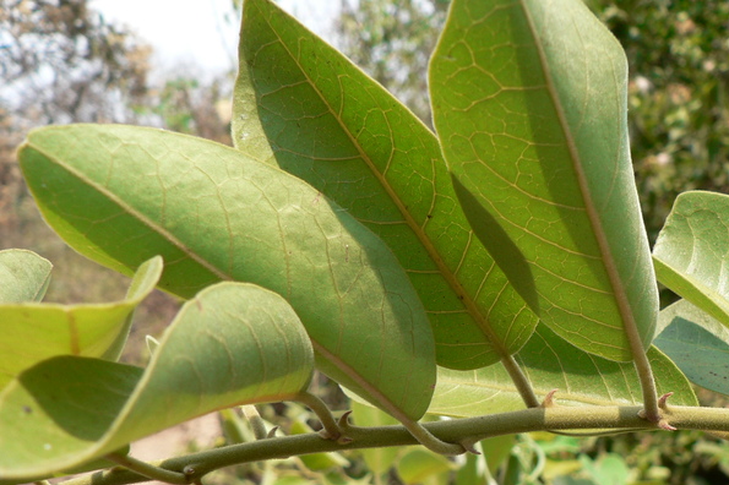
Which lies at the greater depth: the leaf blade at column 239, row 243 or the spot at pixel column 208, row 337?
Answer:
the leaf blade at column 239, row 243
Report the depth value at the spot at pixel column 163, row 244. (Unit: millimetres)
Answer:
176mm
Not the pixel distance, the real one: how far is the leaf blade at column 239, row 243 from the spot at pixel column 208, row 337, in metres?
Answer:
0.031m
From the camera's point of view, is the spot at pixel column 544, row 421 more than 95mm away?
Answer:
yes
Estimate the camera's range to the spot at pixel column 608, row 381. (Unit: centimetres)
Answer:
23.5cm
